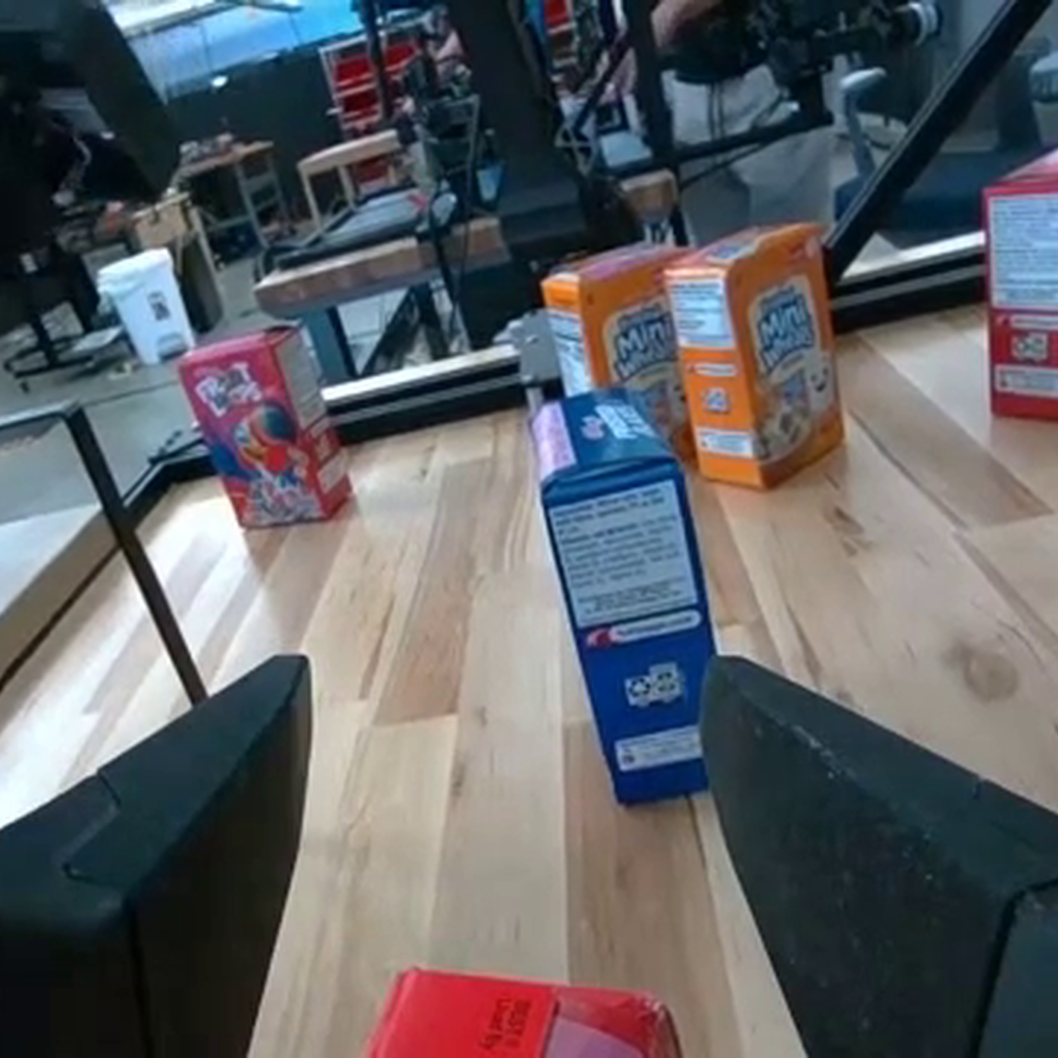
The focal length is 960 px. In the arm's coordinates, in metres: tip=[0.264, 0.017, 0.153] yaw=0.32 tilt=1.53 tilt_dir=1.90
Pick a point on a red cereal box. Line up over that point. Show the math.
Red cereal box: pixel (456, 1015)
Going straight down, the gripper lands at: (600, 968)
Offset right in the picture ≈ -0.020 m
Offset up in the picture ≈ -0.005 m
Picture right, in the arm's axes = (cos(yaw), sin(yaw)) = (cos(0.32), sin(0.32)) = (0.949, 0.315)
Picture up, in the arm's axes = (-sin(yaw), cos(yaw)) = (-0.315, 0.949)
Move = offset right × picture right + offset up × picture up = -0.020 × (0.949, 0.315) + (-0.005) × (-0.315, 0.949) = (-0.017, -0.011) m
Goal = tip + move = (0.264, 0.017) + (-0.017, -0.011) = (0.247, 0.006) m
Distance to move = √((-0.017)² + (-0.011)²) = 0.02025 m
Lined up before moving (within 0.02 m)? 0.02025 ≥ 0.02, so no
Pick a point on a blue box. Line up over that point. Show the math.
Blue box: pixel (618, 518)
Going straight down, the gripper lands at: (600, 968)
Offset right in the picture ≈ 0.029 m
Offset up in the picture ≈ 0.165 m
Picture right, in the arm's axes = (cos(yaw), sin(yaw)) = (cos(0.32), sin(0.32)) = (0.949, 0.315)
Picture up, in the arm's axes = (-sin(yaw), cos(yaw)) = (-0.315, 0.949)
Move = offset right × picture right + offset up × picture up = 0.029 × (0.949, 0.315) + 0.165 × (-0.315, 0.949) = (-0.024, 0.166) m
Goal = tip + move = (0.264, 0.017) + (-0.024, 0.166) = (0.240, 0.183) m
Distance to move = √((-0.024)² + 0.166²) = 0.168 m
Lined up before moving (within 0.02 m)? 0.168 ≥ 0.02, so no
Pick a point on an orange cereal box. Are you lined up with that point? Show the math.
Orange cereal box: pixel (750, 298)
Going straight down, the gripper lands at: (600, 968)
Offset right in the picture ≈ 0.137 m
Offset up in the picture ≈ 0.385 m
Picture right, in the arm's axes = (cos(yaw), sin(yaw)) = (cos(0.32), sin(0.32)) = (0.949, 0.315)
Picture up, in the arm's axes = (-sin(yaw), cos(yaw)) = (-0.315, 0.949)
Move = offset right × picture right + offset up × picture up = 0.137 × (0.949, 0.315) + 0.385 × (-0.315, 0.949) = (0.009, 0.409) m
Goal = tip + move = (0.264, 0.017) + (0.009, 0.409) = (0.273, 0.426) m
Distance to move = √(0.009² + 0.409²) = 0.409 m
Lined up (within 0.02 m)? 0.409 ≥ 0.02, so no
